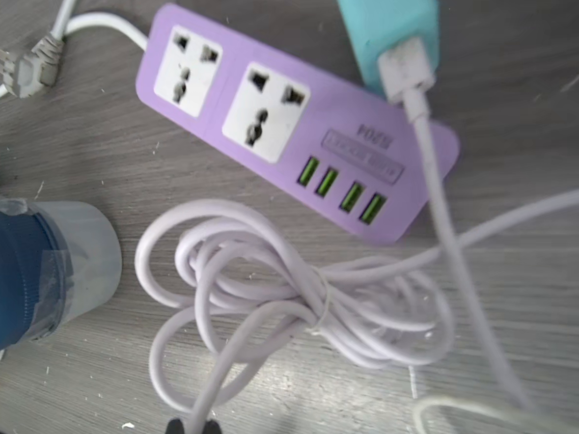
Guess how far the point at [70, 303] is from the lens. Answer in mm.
182mm.

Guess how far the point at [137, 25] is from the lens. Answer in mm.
213mm.

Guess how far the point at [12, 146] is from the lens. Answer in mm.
268mm.

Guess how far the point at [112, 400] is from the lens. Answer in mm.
256mm.

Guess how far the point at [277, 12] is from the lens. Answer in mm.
187mm.

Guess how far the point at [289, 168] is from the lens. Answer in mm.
160mm.

